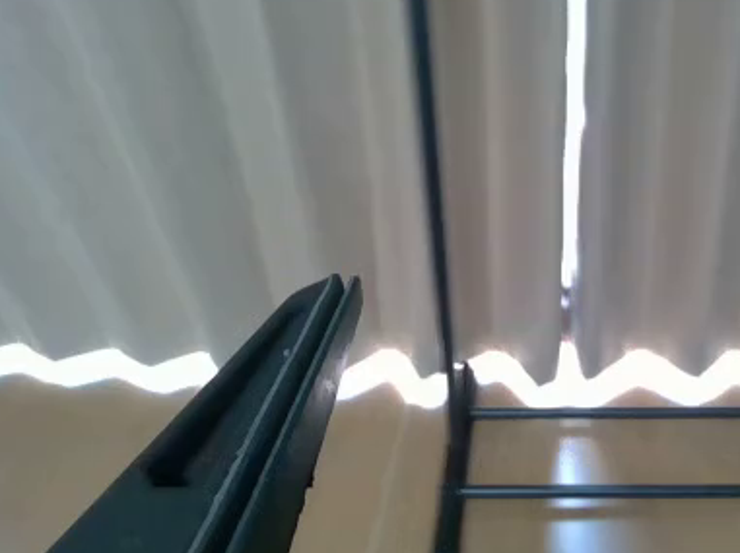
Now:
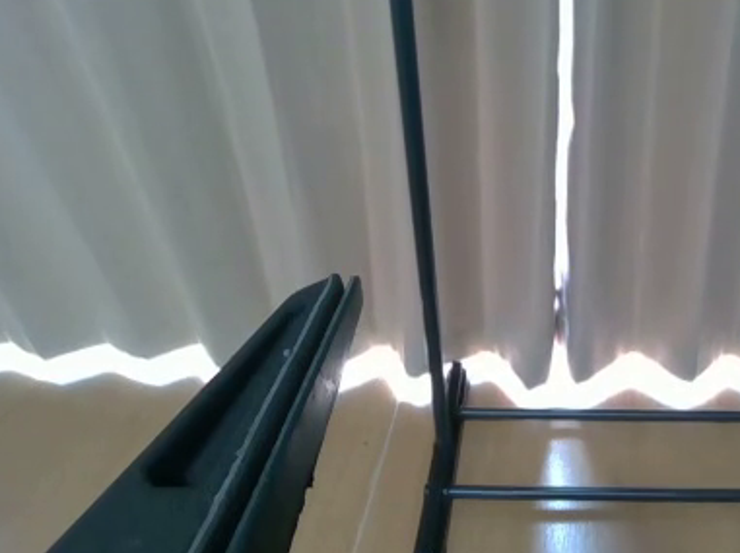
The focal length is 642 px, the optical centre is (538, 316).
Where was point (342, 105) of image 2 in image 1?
[352, 107]
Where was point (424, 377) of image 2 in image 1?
[434, 377]
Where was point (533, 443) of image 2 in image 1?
[544, 442]
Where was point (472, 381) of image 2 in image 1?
[482, 381]
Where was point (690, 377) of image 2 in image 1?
[698, 373]
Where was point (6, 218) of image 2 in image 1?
[12, 222]
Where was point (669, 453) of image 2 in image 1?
[678, 450]
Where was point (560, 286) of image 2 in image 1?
[569, 284]
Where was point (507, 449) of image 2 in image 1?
[519, 448]
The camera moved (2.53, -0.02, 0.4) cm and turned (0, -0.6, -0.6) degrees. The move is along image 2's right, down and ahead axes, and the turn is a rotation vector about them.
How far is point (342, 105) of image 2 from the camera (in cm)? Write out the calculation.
Match in image 1: (352, 107)
Lens distortion: small
With the camera's turn undone = (352, 107) rotated by (0, 0.6, 0.6) degrees = (361, 106)
Shift in x = 361 − 342 = 19 px
Pixels from centre = 361 − 538 = -177 px
Depth = (focal length × move right − pixels from centre × move ahead) ÷ shift = (642 × 2.53 − (-177) × 0.4) ÷ 19 = (1624.26 − (-70.8)) ÷ 19 = 1695.06 ÷ 19 = 89.2 cm
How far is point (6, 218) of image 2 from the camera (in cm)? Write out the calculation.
Match in image 1: (12, 222)
Lens distortion: small
With the camera's turn undone = (12, 222) rotated by (0, 0.6, 0.6) degrees = (24, 217)
Shift in x = 24 − 6 = 18 px
Pixels from centre = 24 − 538 = -514 px
Depth = (focal length × move right − pixels from centre × move ahead) ÷ shift = (642 × 2.53 − (-514) × 0.4) ÷ 18 = (1624.26 − (-205.6)) ÷ 18 = 1829.86 ÷ 18 = 101.7 cm
